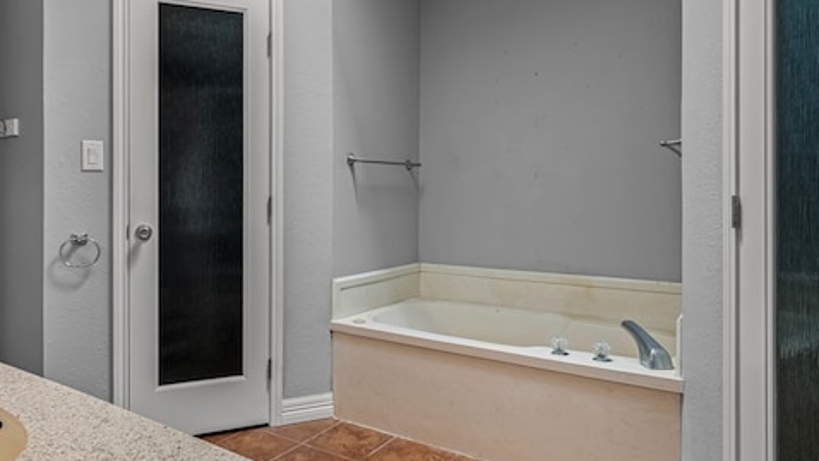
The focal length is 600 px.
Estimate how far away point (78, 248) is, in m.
2.44
